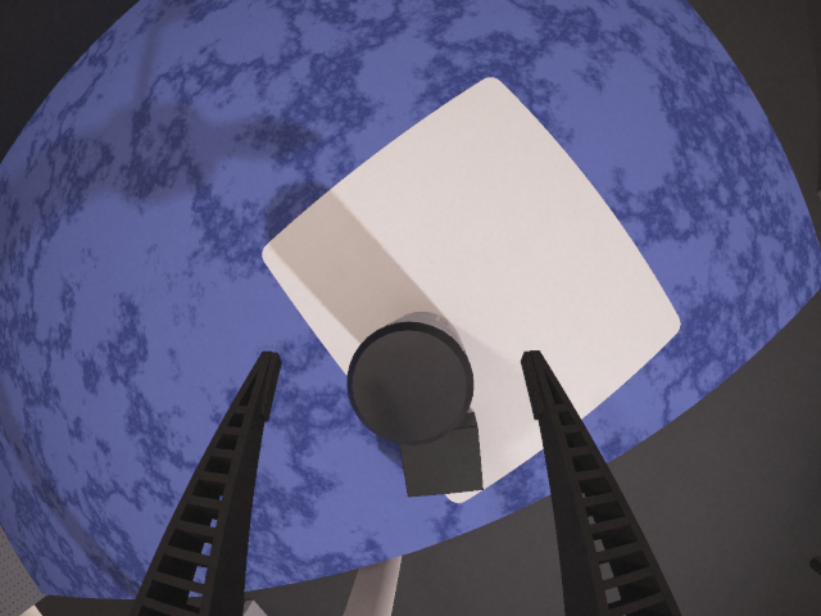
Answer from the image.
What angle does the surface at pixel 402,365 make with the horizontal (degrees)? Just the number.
0
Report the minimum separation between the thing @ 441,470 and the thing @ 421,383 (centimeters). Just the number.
2.3
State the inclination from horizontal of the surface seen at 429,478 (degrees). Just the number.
0
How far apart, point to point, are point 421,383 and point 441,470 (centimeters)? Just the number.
12.6
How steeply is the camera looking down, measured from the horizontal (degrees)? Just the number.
85
